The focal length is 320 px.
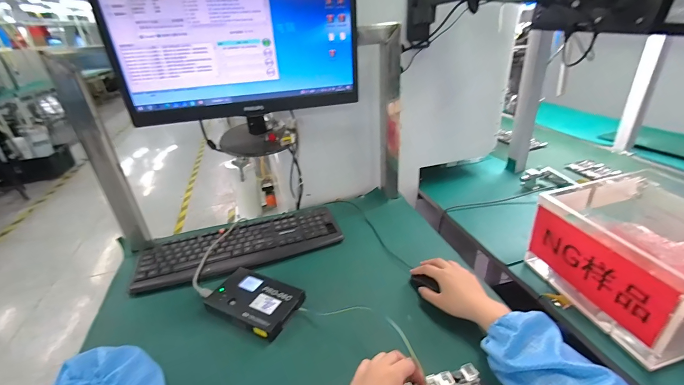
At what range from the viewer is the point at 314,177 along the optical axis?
1.094 meters

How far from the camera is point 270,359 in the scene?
1.616 ft

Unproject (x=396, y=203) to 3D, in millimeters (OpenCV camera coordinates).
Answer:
(146, 29, 851)

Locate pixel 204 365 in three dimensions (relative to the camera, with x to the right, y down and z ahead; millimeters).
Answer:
(-206, 259, 477)

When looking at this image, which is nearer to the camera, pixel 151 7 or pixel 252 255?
pixel 151 7

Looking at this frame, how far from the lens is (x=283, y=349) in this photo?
50.8cm

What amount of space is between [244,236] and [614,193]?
0.747 metres

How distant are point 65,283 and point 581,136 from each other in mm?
2443

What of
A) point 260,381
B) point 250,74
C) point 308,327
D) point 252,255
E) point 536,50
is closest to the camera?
point 260,381

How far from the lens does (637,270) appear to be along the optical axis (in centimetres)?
44.7

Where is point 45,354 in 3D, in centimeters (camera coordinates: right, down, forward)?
(-120.3, 65.6, 129.1)

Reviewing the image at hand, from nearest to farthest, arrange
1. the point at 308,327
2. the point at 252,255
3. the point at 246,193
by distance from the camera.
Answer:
the point at 308,327 → the point at 252,255 → the point at 246,193

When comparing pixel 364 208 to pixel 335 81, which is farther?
pixel 364 208

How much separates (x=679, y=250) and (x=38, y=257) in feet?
9.062

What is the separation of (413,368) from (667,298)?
0.345 m

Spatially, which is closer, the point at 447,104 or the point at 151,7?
the point at 151,7

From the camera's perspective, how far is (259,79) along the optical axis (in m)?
0.601

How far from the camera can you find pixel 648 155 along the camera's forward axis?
1033mm

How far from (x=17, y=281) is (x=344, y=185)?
200.8cm

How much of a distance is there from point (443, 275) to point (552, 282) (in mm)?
240

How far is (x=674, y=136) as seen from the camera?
1.087m

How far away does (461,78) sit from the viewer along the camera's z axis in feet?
2.851

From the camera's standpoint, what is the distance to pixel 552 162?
1141 millimetres
